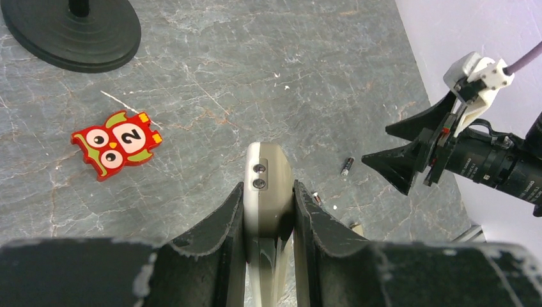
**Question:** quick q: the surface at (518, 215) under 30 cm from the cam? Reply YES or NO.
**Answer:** NO

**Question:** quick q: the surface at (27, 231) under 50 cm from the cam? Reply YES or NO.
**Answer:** YES

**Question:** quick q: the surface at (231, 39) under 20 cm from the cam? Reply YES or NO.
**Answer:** NO

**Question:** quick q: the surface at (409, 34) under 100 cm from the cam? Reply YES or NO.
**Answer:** YES

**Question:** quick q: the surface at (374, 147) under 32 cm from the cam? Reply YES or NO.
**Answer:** NO

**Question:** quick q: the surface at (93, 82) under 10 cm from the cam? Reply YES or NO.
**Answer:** NO

